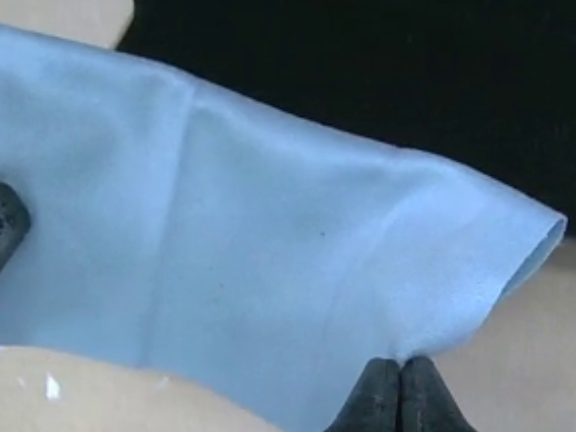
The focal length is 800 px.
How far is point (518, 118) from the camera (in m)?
0.212
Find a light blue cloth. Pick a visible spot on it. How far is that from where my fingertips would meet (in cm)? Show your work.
Where the fingertips would meet: at (400, 375), depth: about 15.0 cm
Light blue cloth: at (242, 248), depth: about 16.9 cm
Forward = object depth - fingertip depth = 16.9 - 15.0 = 1.9 cm
Right of the fingertips: about -3.4 cm
Down from the fingertips: about -2.5 cm
Distance = sqrt(forward^2 + right^2 + down^2) = sqrt(1.9^2 + (-3.4)^2 + (-2.5)^2) = 4.6 cm
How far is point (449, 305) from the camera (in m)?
0.147
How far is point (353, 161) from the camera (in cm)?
16.0
